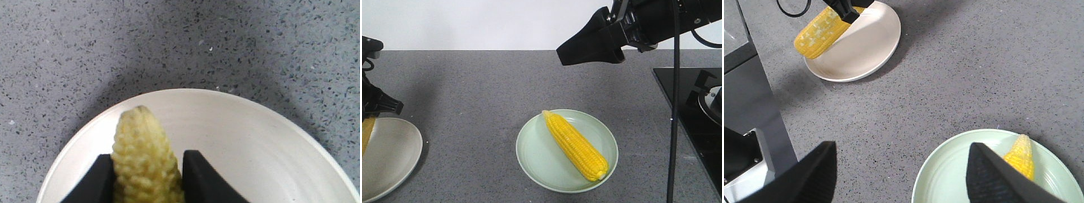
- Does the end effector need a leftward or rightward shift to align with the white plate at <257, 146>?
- right
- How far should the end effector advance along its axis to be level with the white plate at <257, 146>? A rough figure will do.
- 5 cm
